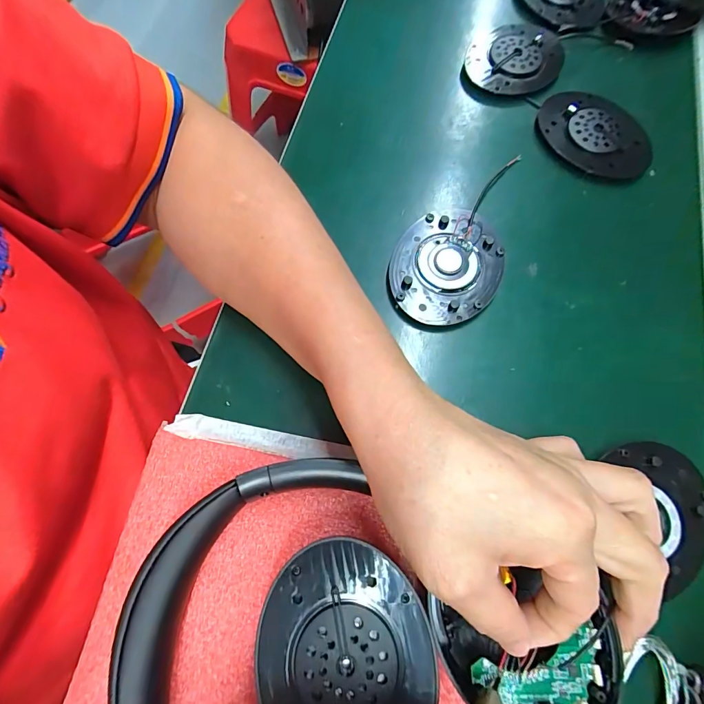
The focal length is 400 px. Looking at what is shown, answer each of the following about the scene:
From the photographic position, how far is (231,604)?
0.19 m

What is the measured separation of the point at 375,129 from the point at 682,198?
22.7 cm

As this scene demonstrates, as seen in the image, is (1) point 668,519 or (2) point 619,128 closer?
(1) point 668,519

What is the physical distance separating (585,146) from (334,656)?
0.35 meters

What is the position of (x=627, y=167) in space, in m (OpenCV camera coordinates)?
(0.197, -0.132, 0.284)

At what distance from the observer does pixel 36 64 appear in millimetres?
151

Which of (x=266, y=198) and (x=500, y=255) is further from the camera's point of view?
(x=500, y=255)

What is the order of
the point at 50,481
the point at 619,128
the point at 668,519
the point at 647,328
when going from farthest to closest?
1. the point at 619,128
2. the point at 647,328
3. the point at 668,519
4. the point at 50,481

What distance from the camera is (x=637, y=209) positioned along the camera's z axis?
27.9cm

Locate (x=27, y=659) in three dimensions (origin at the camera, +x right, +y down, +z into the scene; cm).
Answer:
(-18.4, 17.4, 22.5)

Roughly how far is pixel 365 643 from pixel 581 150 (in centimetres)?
33.6

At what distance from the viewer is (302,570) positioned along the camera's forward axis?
17.3 cm

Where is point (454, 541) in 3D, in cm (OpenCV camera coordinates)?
(3.6, 6.6, 13.8)

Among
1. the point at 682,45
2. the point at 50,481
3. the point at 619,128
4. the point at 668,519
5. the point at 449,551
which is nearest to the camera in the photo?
the point at 449,551

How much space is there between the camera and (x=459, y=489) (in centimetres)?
14.0

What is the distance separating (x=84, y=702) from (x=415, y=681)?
0.484 ft

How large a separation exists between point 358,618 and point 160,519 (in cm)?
11.0

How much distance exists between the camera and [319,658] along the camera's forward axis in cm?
16.1

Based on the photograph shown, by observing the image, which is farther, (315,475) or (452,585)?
(315,475)

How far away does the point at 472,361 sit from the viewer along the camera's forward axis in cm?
24.0

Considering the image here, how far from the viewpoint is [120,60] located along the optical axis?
0.596 feet

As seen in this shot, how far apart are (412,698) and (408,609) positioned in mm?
31

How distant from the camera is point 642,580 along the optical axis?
0.508 feet
